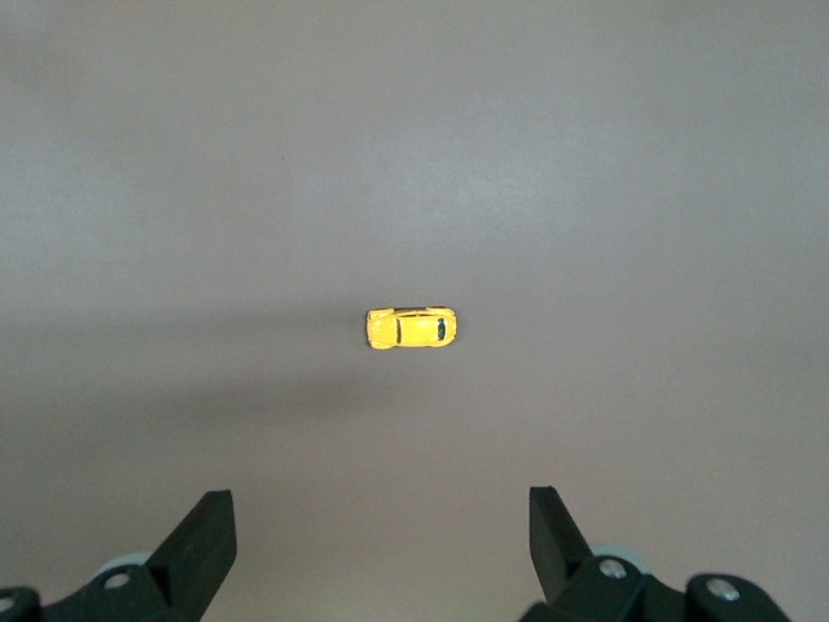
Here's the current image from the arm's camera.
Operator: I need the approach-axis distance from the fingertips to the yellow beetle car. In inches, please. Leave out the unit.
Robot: 16.7
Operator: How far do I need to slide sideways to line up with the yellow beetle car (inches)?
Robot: right 0.8
